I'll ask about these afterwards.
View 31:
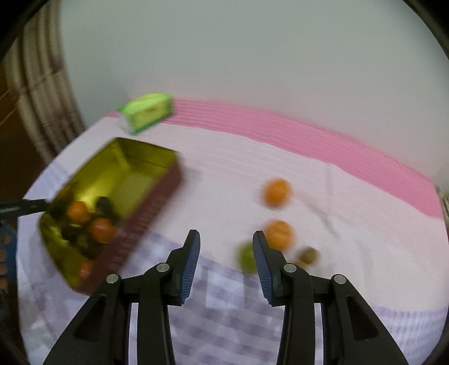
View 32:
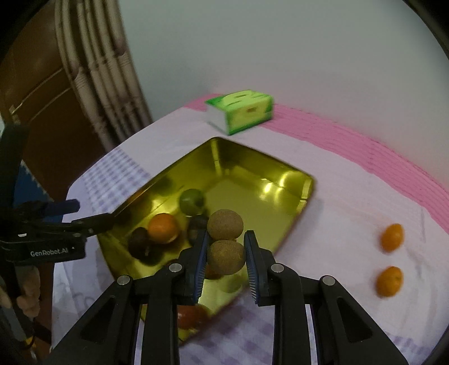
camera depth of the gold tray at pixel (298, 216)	160 mm
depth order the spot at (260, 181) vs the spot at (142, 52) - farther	the spot at (142, 52)
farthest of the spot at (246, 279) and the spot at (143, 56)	the spot at (143, 56)
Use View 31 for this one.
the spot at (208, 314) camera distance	148 mm
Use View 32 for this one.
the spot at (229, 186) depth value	257 mm
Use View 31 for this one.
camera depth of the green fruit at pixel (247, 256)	167 mm
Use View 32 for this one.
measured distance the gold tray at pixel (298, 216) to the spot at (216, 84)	578 mm
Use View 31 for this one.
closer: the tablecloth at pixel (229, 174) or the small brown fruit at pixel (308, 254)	the small brown fruit
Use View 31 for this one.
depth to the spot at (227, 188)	260 mm
